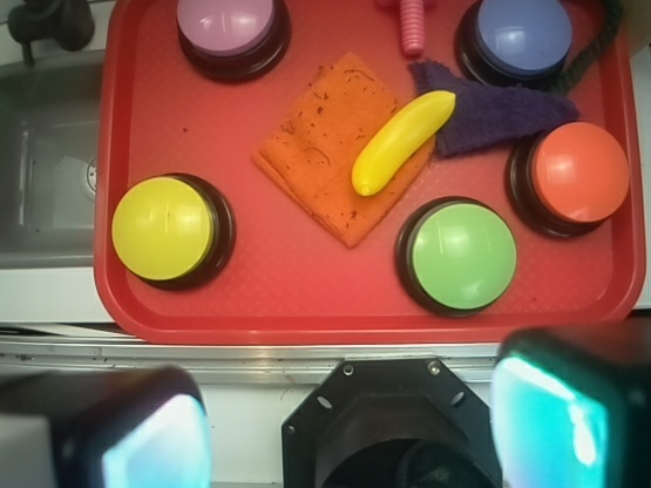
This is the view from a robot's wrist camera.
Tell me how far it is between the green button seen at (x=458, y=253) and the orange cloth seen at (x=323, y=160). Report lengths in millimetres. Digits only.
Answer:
112
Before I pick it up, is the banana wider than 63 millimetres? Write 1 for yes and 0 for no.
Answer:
0
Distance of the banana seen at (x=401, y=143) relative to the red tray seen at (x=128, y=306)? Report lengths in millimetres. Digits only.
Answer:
223
